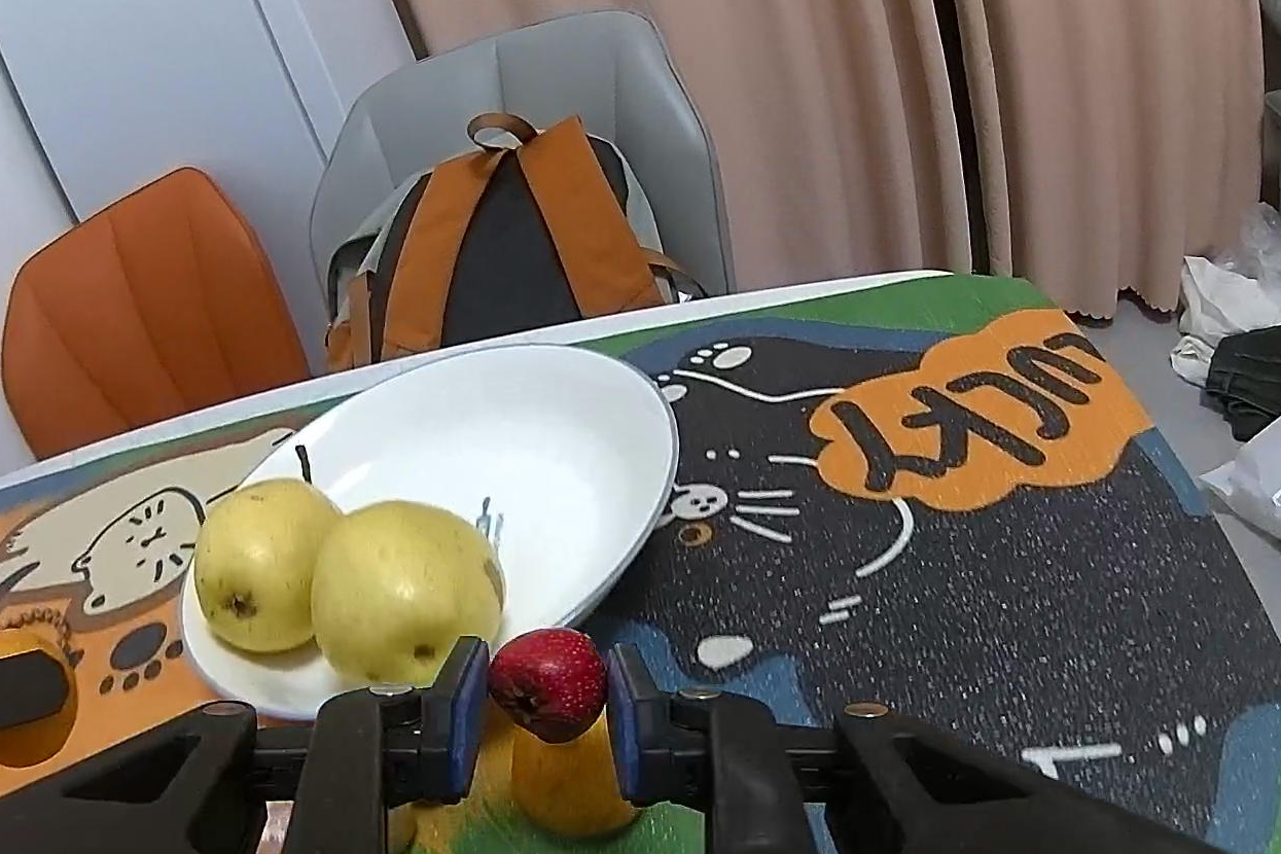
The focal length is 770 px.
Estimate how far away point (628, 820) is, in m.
0.188
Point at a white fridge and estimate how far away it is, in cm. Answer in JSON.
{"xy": [196, 4], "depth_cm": 84.9}
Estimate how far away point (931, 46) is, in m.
1.103
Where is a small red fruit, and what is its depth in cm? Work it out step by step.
Position in the image: (549, 673)
Opposite edges: (512, 640), (594, 722)
Span in the image = √((594 - 512)² + (722 - 640)²) = 116 px
Physical span ≈ 1.9 cm
Depth = focal length · physical span / span in the image = 770 · 1.9 / 116 = 12.6 cm
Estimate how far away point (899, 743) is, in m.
0.083
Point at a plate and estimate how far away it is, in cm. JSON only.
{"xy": [556, 446], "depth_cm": 32.3}
